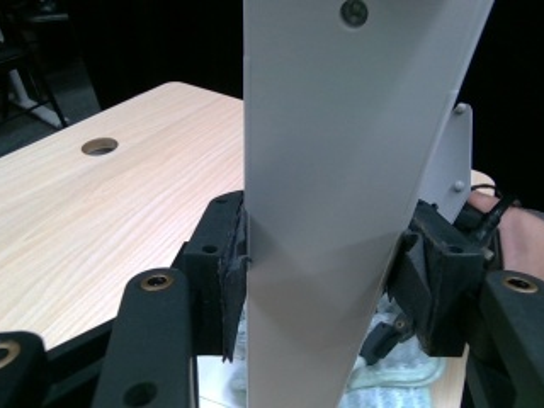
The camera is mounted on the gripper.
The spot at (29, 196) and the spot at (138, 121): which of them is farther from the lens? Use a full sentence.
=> Given the spot at (29, 196) and the spot at (138, 121), the farther one from the lens is the spot at (138, 121).
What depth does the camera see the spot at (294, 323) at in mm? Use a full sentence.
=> The spot at (294, 323) lies at roughly 122 millimeters from the camera.
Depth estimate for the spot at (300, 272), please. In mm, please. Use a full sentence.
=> From where the picture was taken, the spot at (300, 272) is about 101 millimeters away.
